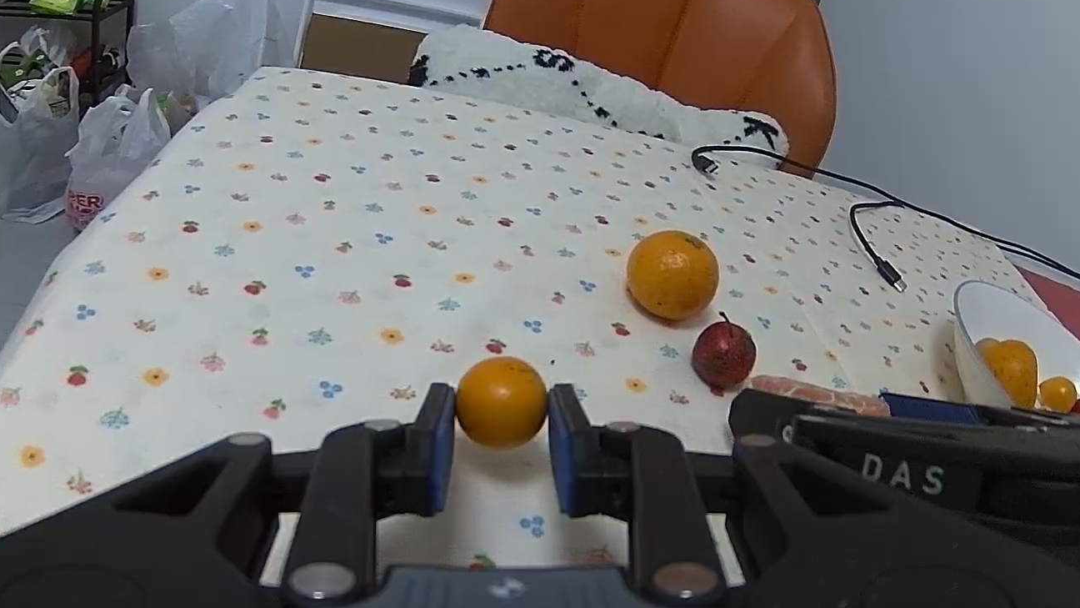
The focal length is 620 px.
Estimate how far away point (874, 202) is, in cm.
48.6
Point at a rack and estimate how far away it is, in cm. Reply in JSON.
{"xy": [55, 9], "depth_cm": 113.0}
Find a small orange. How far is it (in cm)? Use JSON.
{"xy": [502, 403], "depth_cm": 14.5}
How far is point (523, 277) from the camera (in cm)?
25.4
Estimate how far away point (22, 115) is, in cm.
104.1
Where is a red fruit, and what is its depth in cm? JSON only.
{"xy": [723, 353], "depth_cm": 22.0}
